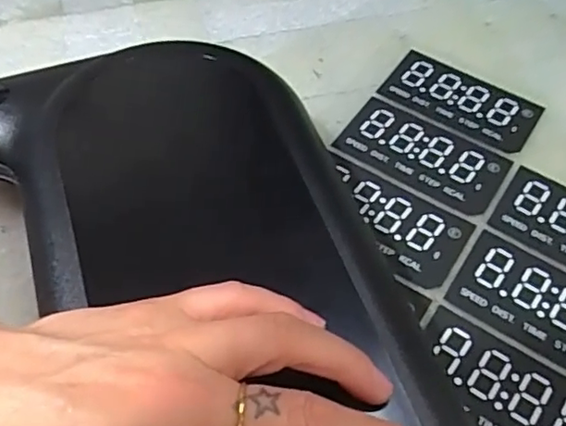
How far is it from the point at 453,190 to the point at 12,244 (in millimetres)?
233

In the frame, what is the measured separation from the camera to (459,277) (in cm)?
29.2

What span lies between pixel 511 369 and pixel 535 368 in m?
0.011

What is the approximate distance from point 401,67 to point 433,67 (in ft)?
0.067

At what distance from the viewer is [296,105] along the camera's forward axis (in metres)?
0.284

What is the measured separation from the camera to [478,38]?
40.6 cm

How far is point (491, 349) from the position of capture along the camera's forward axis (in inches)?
10.68

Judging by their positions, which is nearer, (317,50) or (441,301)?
(441,301)

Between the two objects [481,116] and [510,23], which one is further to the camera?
[510,23]

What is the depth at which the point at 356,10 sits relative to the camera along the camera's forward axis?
1.367 ft

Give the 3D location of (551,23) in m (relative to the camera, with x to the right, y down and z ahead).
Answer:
(0.189, -0.133, 0.417)

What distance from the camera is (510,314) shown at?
0.926 ft

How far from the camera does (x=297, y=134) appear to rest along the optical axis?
0.280m

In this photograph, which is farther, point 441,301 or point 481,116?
point 481,116

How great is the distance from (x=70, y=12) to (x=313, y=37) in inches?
6.62

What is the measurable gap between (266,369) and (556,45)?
0.335 meters

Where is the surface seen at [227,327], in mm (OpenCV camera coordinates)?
(-17, 36, 188)

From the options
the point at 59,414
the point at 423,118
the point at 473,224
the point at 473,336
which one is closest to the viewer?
the point at 59,414

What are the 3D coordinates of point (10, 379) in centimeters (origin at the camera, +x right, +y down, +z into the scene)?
(-7.9, 4.8, 17.2)

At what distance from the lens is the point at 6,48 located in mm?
384

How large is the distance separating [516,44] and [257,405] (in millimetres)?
332

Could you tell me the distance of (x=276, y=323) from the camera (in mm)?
188

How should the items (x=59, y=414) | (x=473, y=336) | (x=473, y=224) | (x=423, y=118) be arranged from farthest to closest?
(x=423, y=118) > (x=473, y=224) > (x=473, y=336) > (x=59, y=414)
